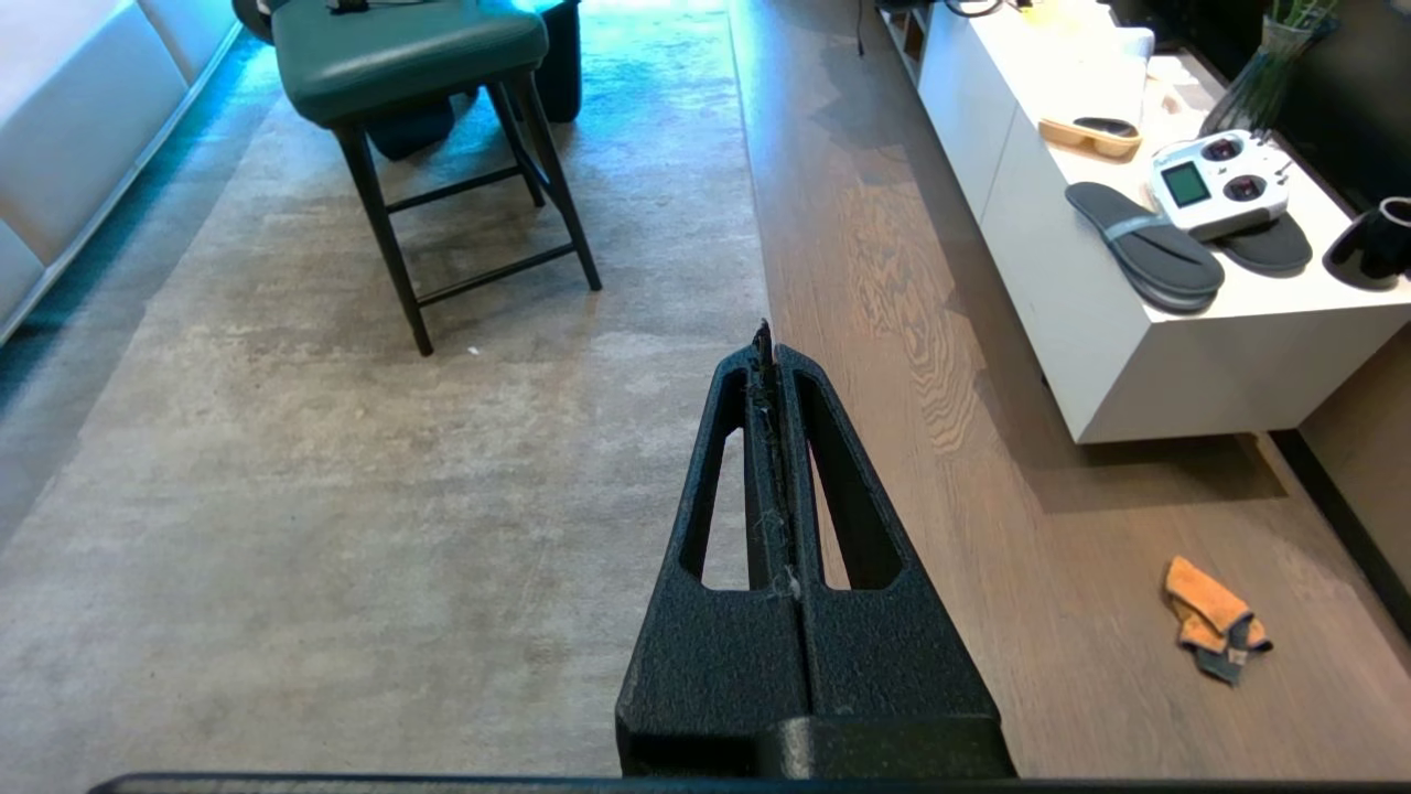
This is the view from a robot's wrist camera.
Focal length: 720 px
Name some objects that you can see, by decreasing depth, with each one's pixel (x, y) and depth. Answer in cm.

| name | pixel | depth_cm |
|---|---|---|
| white sofa | [89, 89] | 167.5 |
| glass vase | [1253, 100] | 112.5 |
| orange cloth | [1196, 631] | 108.3 |
| orange cloth | [1221, 609] | 108.0 |
| green stool | [341, 73] | 106.8 |
| white cabinet | [1117, 366] | 106.0 |
| white remote controller | [1214, 186] | 103.7 |
| gray slipper | [1171, 270] | 97.6 |

